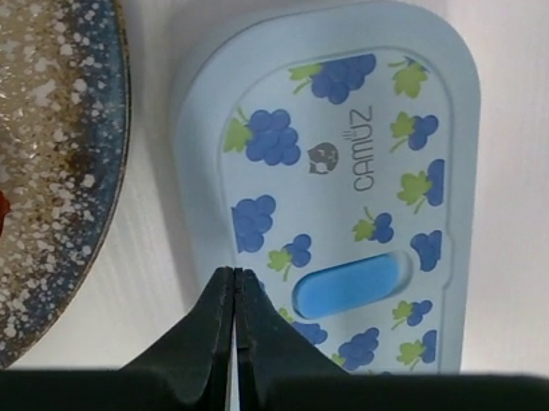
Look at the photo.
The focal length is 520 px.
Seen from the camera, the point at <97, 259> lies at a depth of twenty-one centimetres.
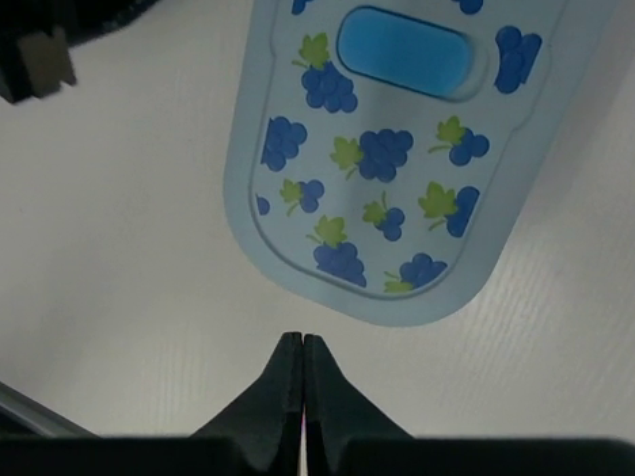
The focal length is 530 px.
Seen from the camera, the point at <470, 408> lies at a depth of twenty-five centimetres.
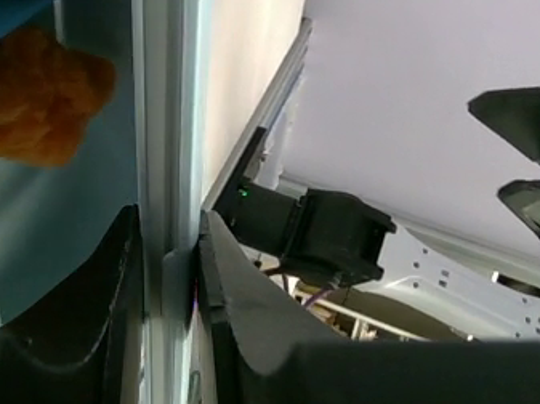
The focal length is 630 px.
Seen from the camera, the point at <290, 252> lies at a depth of sixty centimetres.
